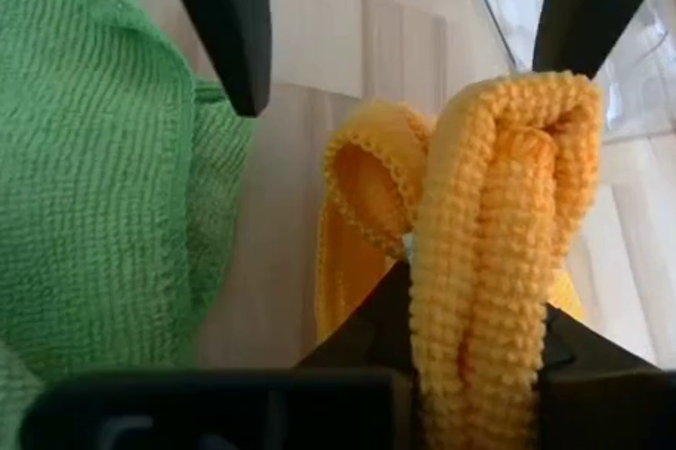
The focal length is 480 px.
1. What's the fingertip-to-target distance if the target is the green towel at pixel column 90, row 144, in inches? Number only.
3.2
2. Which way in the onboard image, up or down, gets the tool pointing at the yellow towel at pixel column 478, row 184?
up
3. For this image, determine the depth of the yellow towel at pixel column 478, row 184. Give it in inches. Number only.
2.7
